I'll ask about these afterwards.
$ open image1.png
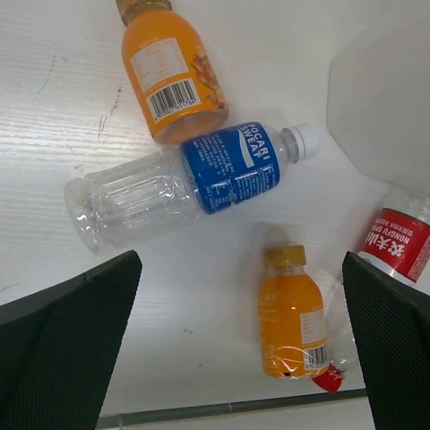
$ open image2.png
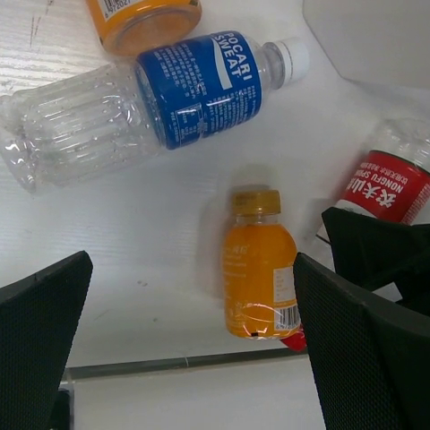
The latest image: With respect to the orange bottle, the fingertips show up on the right side of the frame.
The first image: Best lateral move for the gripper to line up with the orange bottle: right.
